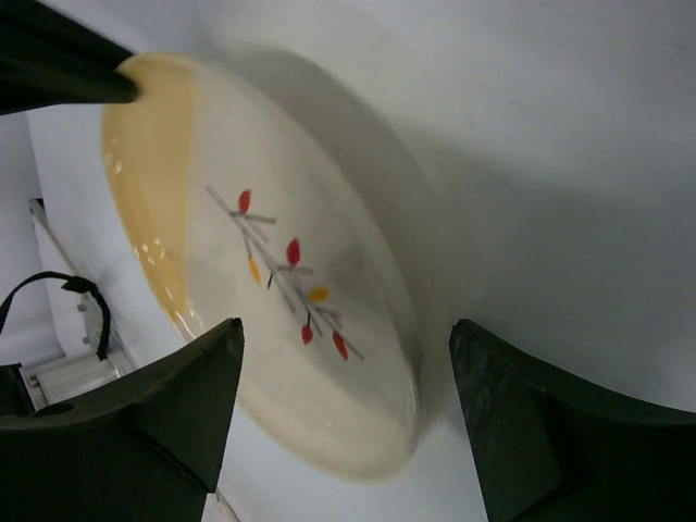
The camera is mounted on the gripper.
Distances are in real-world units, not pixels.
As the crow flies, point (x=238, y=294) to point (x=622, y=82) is 18.9 centimetres.
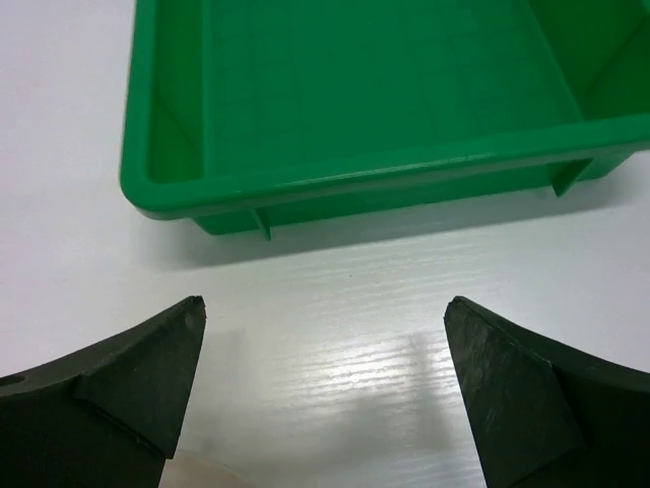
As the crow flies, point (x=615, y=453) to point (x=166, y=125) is 19.3 centimetres.
